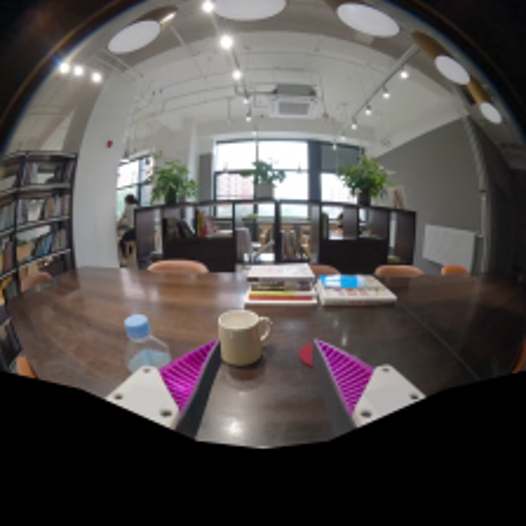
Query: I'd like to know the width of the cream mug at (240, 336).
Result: 8.6 cm
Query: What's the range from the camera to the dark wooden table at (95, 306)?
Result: 55.2 cm
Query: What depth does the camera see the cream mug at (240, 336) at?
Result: 35.5 cm
